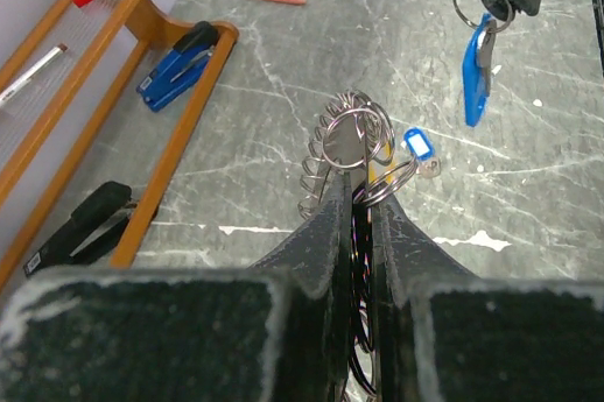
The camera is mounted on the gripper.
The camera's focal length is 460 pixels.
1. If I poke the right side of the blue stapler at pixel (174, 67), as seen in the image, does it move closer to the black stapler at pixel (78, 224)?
Yes.
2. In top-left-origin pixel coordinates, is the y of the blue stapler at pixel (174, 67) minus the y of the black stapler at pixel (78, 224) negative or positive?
Negative.
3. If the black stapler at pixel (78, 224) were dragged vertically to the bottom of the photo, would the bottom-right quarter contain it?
No.
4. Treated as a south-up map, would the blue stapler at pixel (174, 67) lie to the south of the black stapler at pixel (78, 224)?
Yes.
